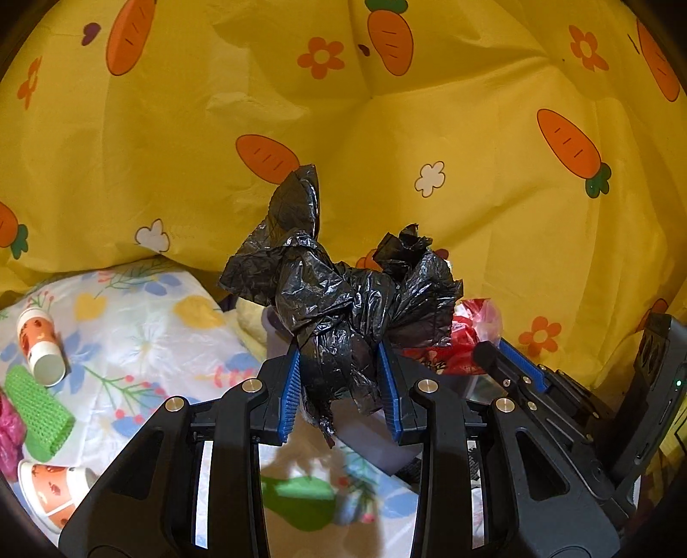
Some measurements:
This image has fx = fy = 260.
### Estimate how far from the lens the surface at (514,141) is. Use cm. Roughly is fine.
31 cm

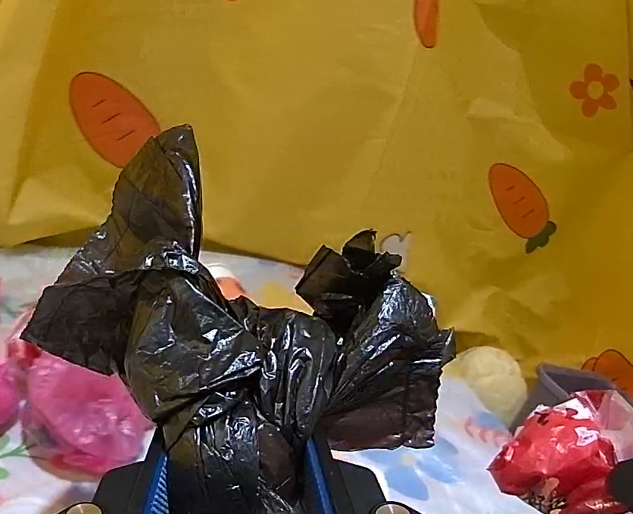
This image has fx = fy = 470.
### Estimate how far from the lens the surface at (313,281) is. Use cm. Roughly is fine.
14 cm

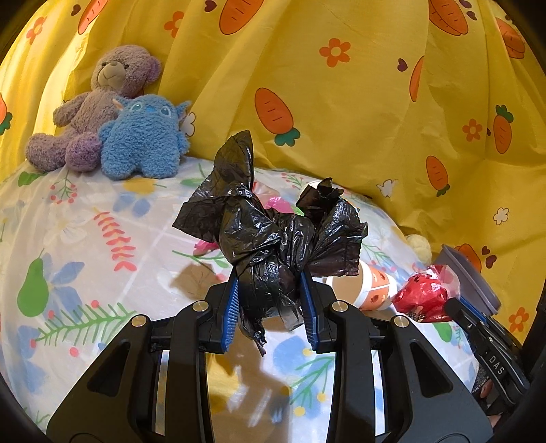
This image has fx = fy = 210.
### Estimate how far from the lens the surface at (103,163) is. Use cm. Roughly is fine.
28 cm

